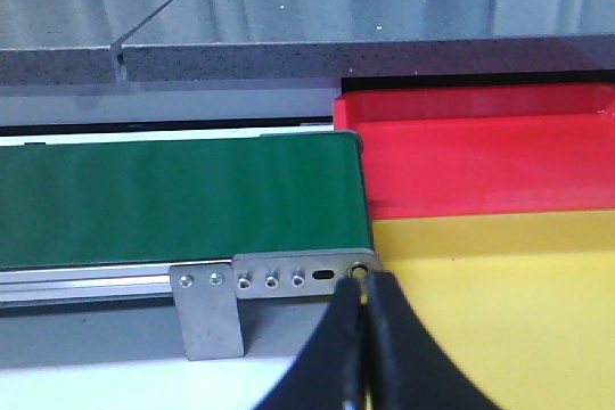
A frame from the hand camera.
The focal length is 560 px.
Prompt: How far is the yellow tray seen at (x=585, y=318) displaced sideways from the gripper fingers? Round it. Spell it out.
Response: fourteen centimetres right

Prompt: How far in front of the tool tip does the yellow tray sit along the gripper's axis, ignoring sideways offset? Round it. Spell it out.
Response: twenty centimetres

